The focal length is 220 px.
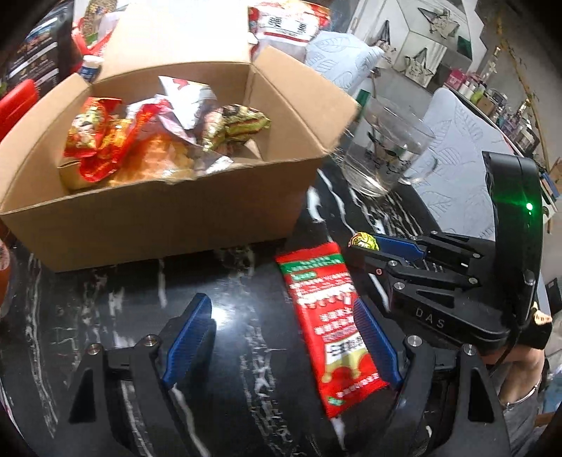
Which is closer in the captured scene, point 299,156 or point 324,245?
point 299,156

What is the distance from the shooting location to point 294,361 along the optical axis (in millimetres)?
133

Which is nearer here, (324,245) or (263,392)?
(263,392)

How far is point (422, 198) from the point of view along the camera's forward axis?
0.512 meters

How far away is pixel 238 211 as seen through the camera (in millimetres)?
131

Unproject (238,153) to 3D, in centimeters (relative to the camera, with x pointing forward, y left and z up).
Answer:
(22.8, 4.7, 9.6)

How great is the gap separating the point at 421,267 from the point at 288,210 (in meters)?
0.176

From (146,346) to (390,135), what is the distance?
9.49 inches

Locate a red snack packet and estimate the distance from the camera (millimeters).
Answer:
(330, 327), 142 millimeters

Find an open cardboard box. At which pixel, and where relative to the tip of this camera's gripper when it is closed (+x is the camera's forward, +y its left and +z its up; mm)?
[158,218], offset (-23, 68, 46)

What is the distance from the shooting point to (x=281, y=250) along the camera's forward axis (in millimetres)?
180

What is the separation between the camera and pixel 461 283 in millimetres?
97

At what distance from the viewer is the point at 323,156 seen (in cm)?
11.8

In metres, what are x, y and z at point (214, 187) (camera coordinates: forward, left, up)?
(0.103, 0.033, 0.025)

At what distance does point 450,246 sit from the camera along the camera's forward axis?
13.8cm

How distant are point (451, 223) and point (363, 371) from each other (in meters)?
0.539

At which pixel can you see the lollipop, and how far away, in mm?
(363, 242), 174 mm

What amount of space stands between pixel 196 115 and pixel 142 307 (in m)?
0.174

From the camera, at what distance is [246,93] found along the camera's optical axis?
0.257 m
